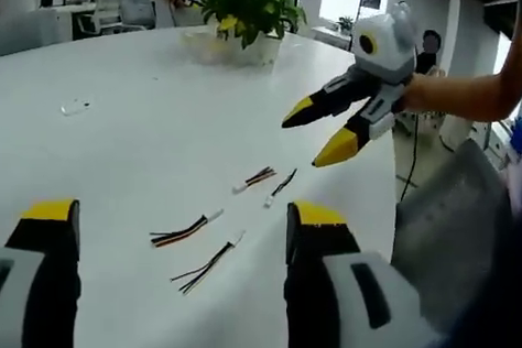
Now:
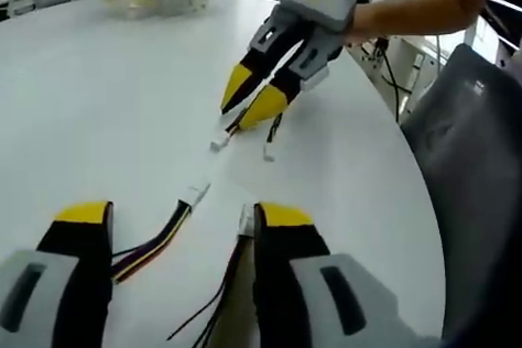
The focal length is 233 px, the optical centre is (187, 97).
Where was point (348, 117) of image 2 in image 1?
[349, 188]
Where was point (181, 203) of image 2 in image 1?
[202, 217]
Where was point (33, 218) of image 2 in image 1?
[116, 206]
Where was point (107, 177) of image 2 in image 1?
[166, 193]
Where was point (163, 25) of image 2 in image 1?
[232, 77]
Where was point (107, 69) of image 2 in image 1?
[180, 116]
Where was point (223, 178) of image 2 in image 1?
[233, 210]
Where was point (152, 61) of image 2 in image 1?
[215, 114]
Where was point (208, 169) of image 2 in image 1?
[227, 202]
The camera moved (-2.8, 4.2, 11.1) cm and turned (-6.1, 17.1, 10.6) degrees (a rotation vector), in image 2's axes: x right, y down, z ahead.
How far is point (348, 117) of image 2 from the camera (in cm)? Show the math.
In image 1: (349, 188)
Lens distortion: too large to triangulate
Depth ≈ 24.8 cm
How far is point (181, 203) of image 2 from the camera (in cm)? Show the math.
In image 1: (202, 217)
Lens distortion: too large to triangulate
Depth ≈ 14.0 cm
